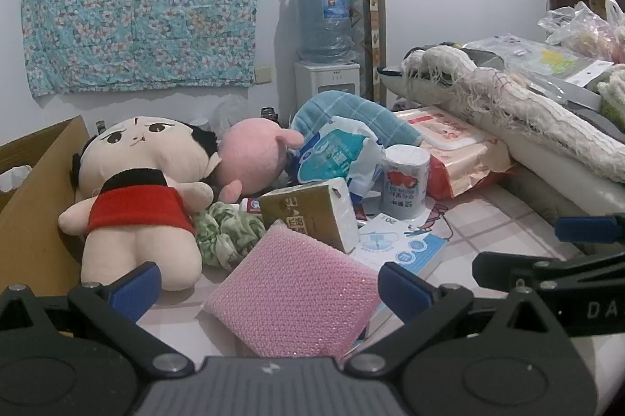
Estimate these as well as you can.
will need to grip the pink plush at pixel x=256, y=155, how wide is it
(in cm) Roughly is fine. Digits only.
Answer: 7
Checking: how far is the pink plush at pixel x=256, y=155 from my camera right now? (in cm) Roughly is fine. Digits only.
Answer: 35
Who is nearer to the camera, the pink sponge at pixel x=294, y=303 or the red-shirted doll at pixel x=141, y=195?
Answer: pink sponge
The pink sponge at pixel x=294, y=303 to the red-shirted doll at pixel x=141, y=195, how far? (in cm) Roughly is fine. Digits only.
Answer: 15
